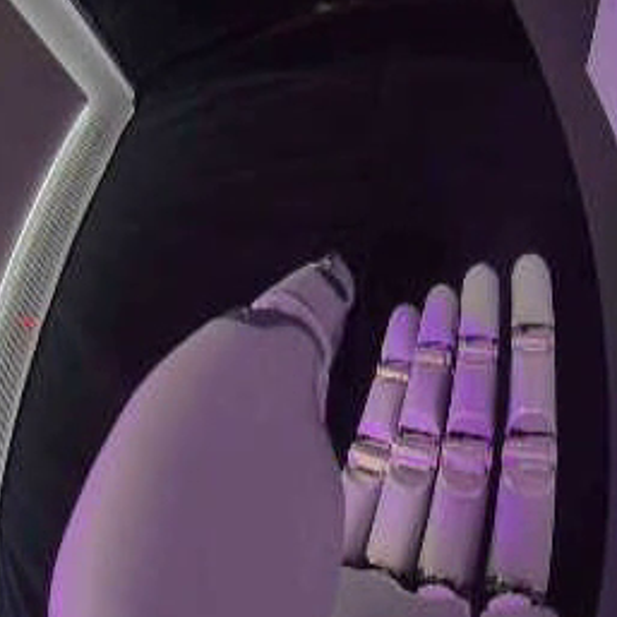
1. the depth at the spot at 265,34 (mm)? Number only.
1136
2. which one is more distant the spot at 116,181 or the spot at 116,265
spot at 116,181
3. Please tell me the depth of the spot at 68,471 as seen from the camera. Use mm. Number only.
683
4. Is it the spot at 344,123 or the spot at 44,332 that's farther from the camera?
spot at 44,332
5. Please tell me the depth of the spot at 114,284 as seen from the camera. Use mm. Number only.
891
